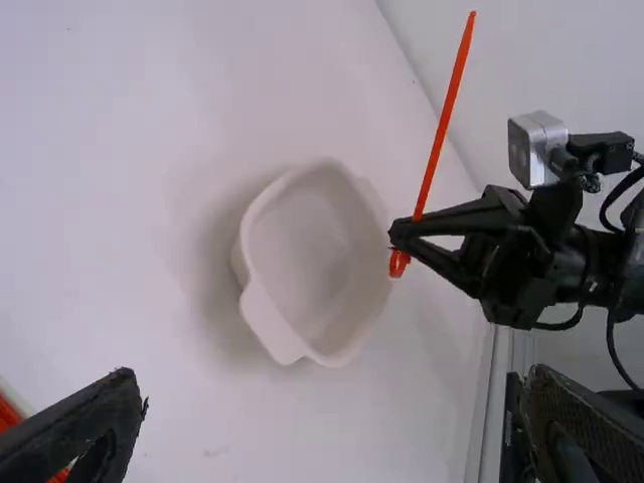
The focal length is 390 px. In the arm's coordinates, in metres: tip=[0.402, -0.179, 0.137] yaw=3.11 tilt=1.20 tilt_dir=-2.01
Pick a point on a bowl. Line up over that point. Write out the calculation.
Bowl: pixel (311, 267)
Where the gripper would land: (91, 442)
Gap right in the image ≈ 0.145 m
Gap up in the image ≈ 0.158 m
Image right, in the arm's axes = (cos(yaw), sin(yaw)) = (cos(3.11), sin(3.11)) = (-1.000, 0.032)
Image up, in the arm's axes = (-sin(yaw), cos(yaw)) = (-0.032, -1.000)
Move = gap right × image right + gap up × image up = 0.145 × (-1.000, 0.032) + 0.158 × (-0.032, -1.000) = (-0.150, -0.153) m
Goal = tip + move = (0.402, -0.179) + (-0.150, -0.153) = (0.252, -0.332) m
Distance to move = √((-0.150)² + (-0.153)²) = 0.214 m
Lined up before the move (within 0.02 m)? 0.214 ≥ 0.02, so no
